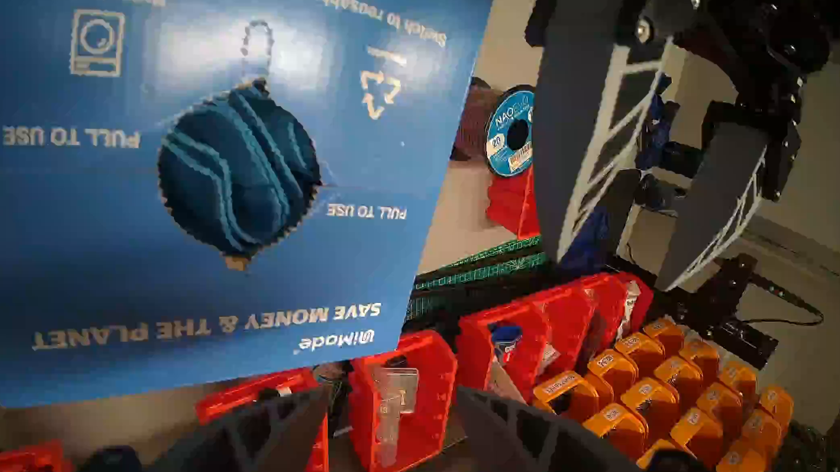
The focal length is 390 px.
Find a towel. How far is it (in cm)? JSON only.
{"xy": [237, 172], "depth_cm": 14.6}
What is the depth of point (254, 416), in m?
0.097
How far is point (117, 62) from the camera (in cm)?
9.6
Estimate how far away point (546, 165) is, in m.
0.108
